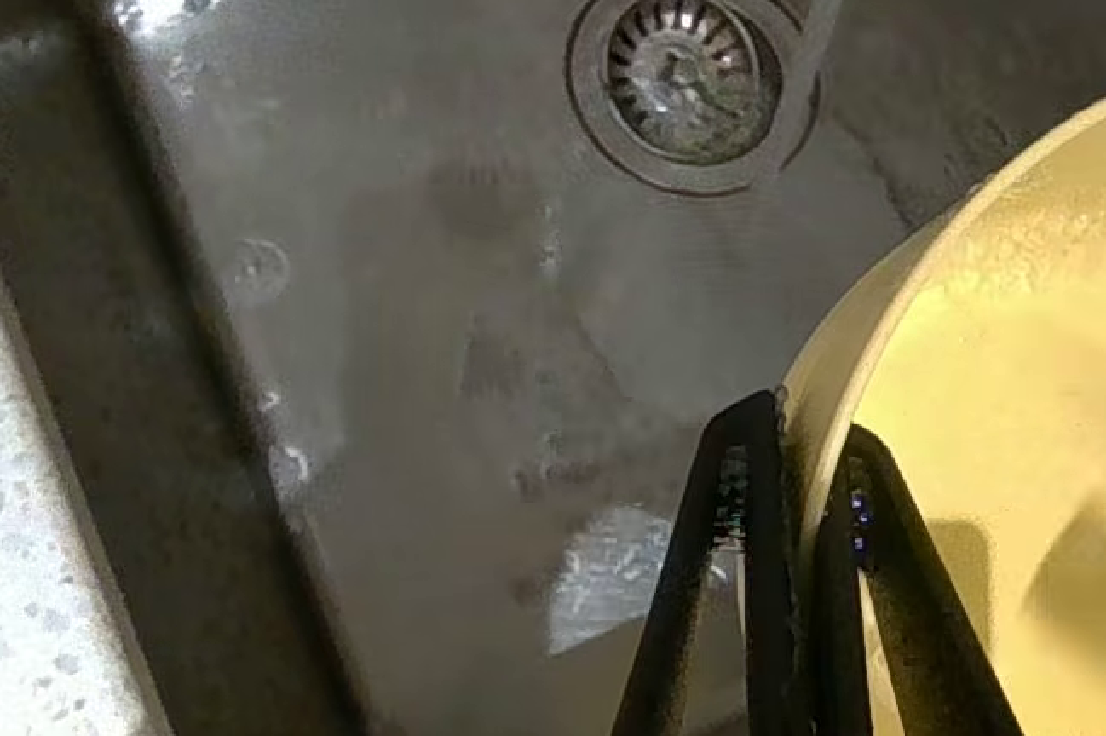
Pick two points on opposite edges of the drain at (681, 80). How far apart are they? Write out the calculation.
Actual size ≈ 10.4 cm
Edge pixels: (575, 106), (784, 55)
Apparent size = √((784 - 575)² + (106 - 55)²) = 215 px
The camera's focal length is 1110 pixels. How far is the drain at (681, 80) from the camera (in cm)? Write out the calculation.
Depth = focal length · actual size / apparent size = 1110 · 10.4 / 215 = 53.7 cm
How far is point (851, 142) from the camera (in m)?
0.519
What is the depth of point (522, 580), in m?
0.457
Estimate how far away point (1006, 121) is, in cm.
53.1
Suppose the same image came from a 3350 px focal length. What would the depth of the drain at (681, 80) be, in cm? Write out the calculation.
Depth = focal length · actual size / apparent size = 3350 · 10.4 / 215 = 162.0 cm
